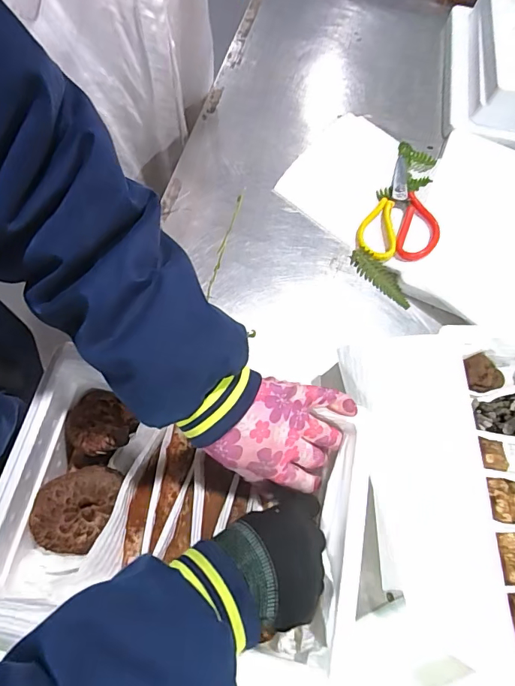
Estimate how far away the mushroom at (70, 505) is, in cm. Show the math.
Edge pixels: (95, 465), (63, 555)
Real size parallel to the image plane ≈ 8.8 cm
Apparent size = √((95 - 63)² + (555 - 465)²) = 96 px
Focal length ≈ 430 px
Depth = focal length × real size / apparent size = 430 × 8.8 / 96 = 39.4 cm
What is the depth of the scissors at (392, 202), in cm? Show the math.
Edge pixels: (428, 177), (381, 262)
Real size parallel to the image plane ≈ 13.7 cm
Apparent size = √((428 - 381)² + (262 - 177)²) = 97 px
Depth = focal length × real size / apparent size = 430 × 13.7 / 97 = 60.7 cm
